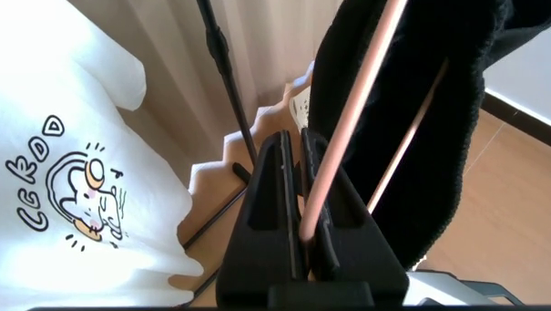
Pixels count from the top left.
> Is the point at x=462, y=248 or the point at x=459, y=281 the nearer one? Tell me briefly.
The point at x=459, y=281, it seems.
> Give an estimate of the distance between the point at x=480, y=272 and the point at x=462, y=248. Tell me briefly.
It comes to 8.9 cm.
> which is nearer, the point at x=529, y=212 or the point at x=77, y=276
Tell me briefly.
The point at x=77, y=276 is closer.
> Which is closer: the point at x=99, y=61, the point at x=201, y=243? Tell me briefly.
It's the point at x=99, y=61.
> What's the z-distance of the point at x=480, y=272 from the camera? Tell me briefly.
104.5 cm or so.
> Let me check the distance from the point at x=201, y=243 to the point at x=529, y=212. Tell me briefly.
Somewhere around 123.9 cm.
